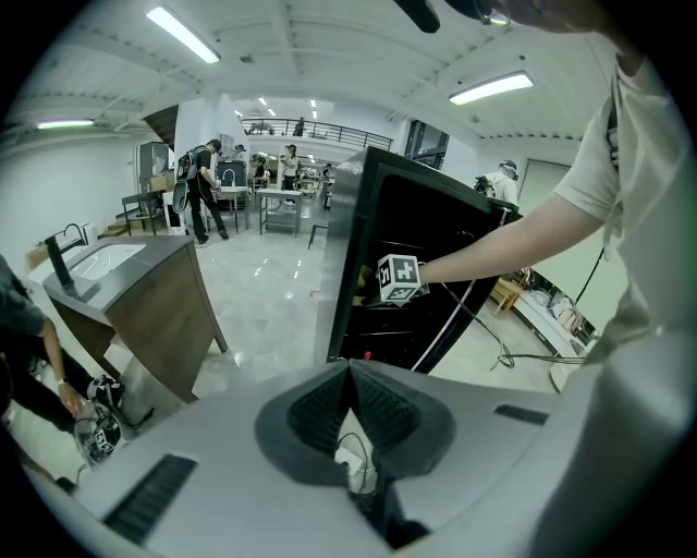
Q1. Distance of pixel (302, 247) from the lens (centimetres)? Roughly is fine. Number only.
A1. 252

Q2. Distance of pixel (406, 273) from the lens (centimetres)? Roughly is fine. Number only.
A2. 32

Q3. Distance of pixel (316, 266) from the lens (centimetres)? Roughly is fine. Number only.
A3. 211

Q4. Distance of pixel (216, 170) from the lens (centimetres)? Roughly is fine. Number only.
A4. 232

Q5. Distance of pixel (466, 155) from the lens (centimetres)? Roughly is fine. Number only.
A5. 270

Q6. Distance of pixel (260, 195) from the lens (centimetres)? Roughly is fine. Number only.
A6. 242

